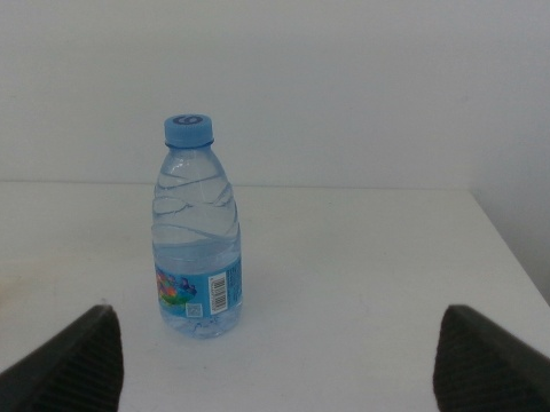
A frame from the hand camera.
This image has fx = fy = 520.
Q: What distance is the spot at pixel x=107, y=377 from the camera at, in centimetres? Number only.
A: 10.7
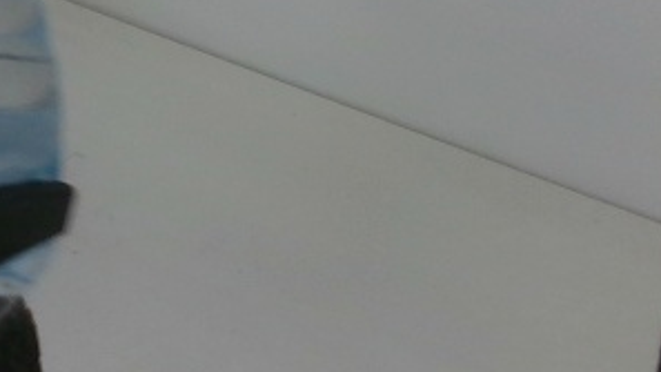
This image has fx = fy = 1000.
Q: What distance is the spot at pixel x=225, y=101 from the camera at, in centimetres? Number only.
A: 65.7
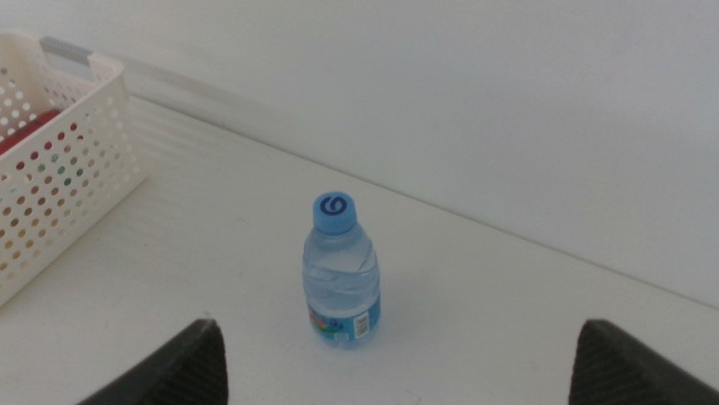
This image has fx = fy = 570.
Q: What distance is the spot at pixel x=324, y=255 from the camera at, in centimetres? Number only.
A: 43.3
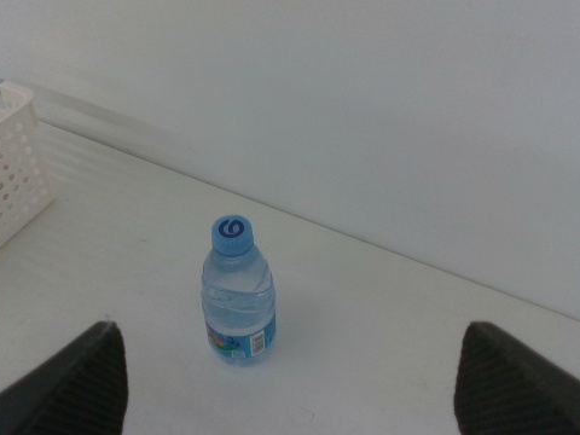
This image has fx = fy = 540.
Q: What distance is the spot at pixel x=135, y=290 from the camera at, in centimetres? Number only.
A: 56.8
